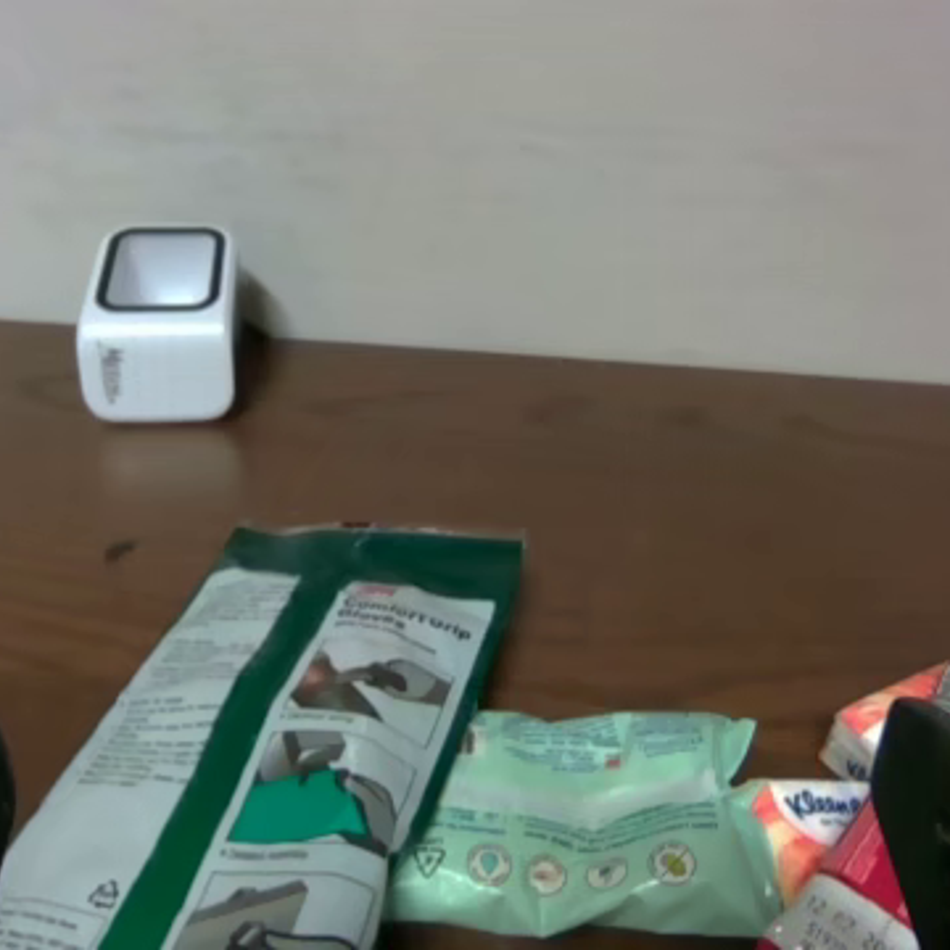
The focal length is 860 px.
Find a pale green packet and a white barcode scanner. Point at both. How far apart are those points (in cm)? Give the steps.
Pale green packet: at (589, 832), depth ~ 25.9 cm
White barcode scanner: at (157, 320), depth ~ 48.9 cm
Difference across the image ~ 28.3 cm
Depth difference = 48.9 - 25.9 = 23.0 cm
Straight-line distance = sqrt(difference across the image**2 + depth difference**2) = sqrt(28.3**2 + 23.0**2) = 36.5 cm
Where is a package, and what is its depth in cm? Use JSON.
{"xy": [238, 803], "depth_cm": 25.5}
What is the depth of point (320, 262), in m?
0.603
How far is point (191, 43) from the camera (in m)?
0.539
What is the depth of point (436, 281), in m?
0.600
